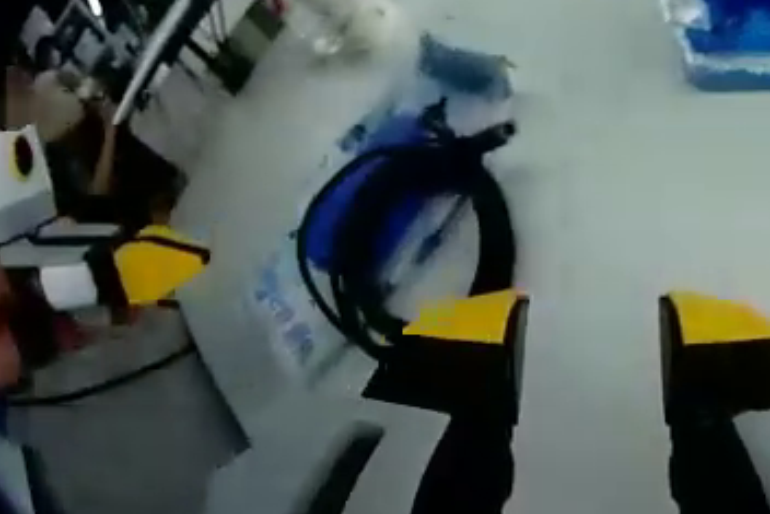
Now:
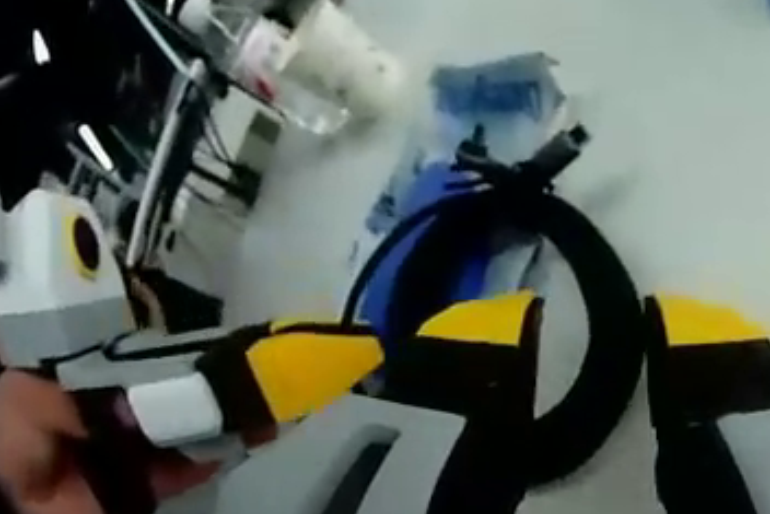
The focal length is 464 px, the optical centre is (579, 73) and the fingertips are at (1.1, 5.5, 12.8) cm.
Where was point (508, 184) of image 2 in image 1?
[452, 149]
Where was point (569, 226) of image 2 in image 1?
[488, 194]
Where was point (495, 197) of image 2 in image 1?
[439, 155]
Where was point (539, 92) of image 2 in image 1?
[493, 85]
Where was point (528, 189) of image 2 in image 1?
[466, 156]
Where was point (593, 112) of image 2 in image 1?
[529, 112]
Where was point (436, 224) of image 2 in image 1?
[393, 163]
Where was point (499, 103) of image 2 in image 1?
[464, 83]
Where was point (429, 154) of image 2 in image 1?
[403, 103]
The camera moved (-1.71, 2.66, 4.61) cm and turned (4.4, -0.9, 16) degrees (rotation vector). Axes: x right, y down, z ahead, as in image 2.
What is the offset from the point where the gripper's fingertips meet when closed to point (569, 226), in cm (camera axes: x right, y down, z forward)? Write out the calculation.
Same point in image 1: (488, 194)
Lens distortion: too large to triangulate
Estimated depth ~ 13.7 cm
Right of the camera ~ -0.3 cm
Down from the camera ~ 4.7 cm
Offset = (right, down, depth) - fingertips = (-0.3, 4.7, 13.7) - (1.1, 5.5, 12.8) = (-1.4, -0.8, 0.9) cm
Would the fingertips close on that exact spot? maybe
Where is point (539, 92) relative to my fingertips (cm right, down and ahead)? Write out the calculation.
Same point in image 1: (493, 85)
Lens distortion: small
Without the rotation = (493, 85) rotated by (-4.4, 0.9, -16) degrees = (511, 143)
Shift in y = 143 - 92 = 51 px
Pixels from centre = 143 - 73 = 70 px
Depth = (focal length * move down - pixels from centre * move ahead) / shift = (464 * 2.66 - 70 * 4.61) / 51 = (1234.24 - 322.7) / 51 = 911.54 / 51 = 17.9 cm
Right of the camera = (x - centre x) * depth / focal length = (539 - 579) * 17.9 / 464 = -1.5 cm
Down from the camera = (y - centre y) * depth / focal length = (92 - 73) * 17.9 / 464 = 0.7 cm
Offset = (right, down, depth) - fingertips = (-1.5, 0.7, 17.9) - (1.1, 5.5, 12.8) = (-2.6, -4.8, 5.1) cm
Would the fingertips close on that exact spot? no
